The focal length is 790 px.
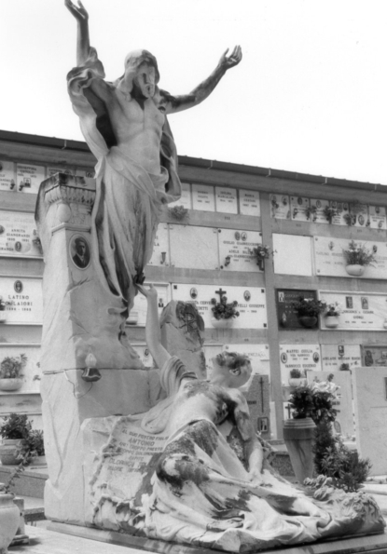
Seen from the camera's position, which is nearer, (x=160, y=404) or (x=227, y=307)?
(x=160, y=404)

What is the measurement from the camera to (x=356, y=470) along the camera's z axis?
745 centimetres

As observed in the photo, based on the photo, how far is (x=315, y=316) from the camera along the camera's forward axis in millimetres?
16673

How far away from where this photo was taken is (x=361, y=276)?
1765 cm

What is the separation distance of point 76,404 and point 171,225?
9.96 metres

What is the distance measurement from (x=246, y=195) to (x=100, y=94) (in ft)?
34.4

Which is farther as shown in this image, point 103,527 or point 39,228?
point 39,228

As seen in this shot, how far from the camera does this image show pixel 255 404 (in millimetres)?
13568

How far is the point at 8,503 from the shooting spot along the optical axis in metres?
4.63

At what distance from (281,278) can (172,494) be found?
39.9 feet

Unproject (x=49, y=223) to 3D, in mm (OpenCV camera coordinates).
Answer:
(-1156, -428, 6390)

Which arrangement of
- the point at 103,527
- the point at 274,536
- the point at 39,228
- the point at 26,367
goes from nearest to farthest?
the point at 274,536 → the point at 103,527 → the point at 39,228 → the point at 26,367

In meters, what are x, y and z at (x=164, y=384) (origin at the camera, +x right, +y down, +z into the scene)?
(-0.22, 0.83, 6.13)

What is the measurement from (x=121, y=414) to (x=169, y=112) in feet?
8.93

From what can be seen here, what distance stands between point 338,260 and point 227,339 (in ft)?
11.8

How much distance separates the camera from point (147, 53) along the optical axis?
6.59m

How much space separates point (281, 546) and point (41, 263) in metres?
10.2

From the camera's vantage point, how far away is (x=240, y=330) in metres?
15.9

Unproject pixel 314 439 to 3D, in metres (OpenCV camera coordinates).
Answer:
(1.31, 1.76, 8.61)

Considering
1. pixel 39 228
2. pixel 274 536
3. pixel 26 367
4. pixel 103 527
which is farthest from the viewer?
pixel 26 367

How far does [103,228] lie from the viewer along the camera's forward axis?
6.43 metres

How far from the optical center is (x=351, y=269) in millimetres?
17466
